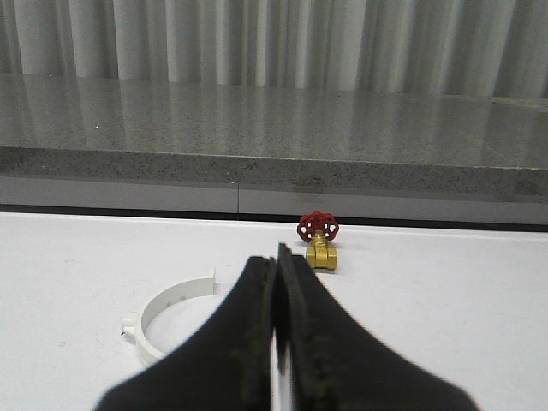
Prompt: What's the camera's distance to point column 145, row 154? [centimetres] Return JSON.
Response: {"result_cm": 56.2}

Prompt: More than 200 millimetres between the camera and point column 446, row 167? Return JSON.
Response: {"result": true}

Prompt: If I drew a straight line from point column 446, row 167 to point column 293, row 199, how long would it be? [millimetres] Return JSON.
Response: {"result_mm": 206}

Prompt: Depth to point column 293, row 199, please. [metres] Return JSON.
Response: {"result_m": 0.593}

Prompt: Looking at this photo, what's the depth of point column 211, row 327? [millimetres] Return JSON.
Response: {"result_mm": 81}

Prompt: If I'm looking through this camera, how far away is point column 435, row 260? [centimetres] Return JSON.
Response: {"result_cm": 50.9}

